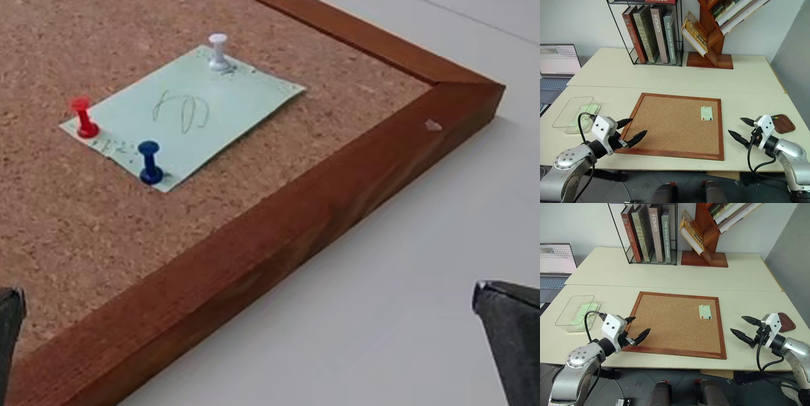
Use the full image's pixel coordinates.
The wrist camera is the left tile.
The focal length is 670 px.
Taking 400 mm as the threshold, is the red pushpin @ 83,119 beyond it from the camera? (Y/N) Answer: N
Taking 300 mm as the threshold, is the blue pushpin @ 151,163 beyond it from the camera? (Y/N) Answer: N
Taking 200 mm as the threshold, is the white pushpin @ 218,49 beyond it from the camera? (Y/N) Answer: Y
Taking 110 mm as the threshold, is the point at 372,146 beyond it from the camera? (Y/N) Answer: Y
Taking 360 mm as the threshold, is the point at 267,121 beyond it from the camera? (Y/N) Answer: N
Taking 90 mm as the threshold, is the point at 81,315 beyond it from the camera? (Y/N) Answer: Y
